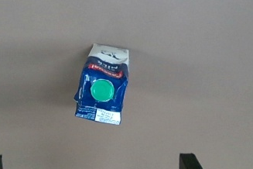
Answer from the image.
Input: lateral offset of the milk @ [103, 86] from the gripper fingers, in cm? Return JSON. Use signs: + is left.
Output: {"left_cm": -0.2}
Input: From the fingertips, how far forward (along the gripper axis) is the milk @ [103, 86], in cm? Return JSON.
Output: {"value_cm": 27.2}
